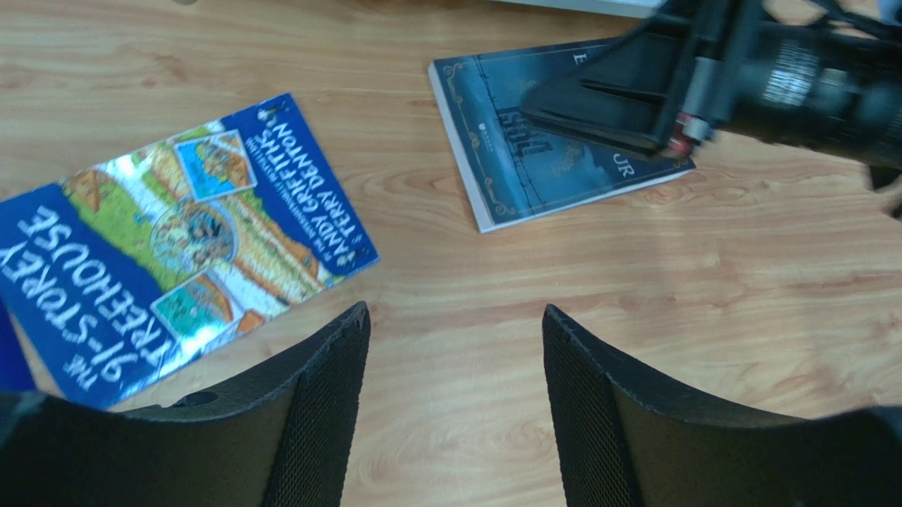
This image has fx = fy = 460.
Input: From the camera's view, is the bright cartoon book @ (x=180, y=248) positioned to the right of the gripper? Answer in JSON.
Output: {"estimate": false}
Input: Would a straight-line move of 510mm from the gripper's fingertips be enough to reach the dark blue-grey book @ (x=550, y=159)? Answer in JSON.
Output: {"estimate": true}
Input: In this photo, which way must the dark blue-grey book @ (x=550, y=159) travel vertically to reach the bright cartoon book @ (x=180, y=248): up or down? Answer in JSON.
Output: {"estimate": "down"}
